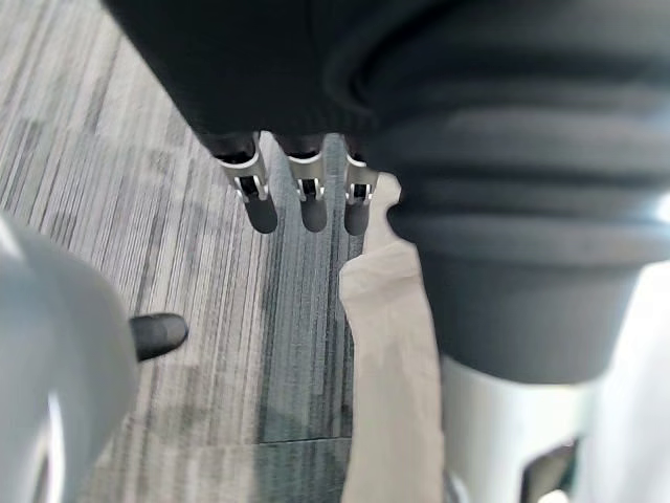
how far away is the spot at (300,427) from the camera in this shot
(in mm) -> 486 millimetres
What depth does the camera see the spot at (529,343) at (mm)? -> 60 millimetres
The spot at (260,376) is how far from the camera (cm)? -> 47.8 centimetres
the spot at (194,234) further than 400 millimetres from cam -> yes
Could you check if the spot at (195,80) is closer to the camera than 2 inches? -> no
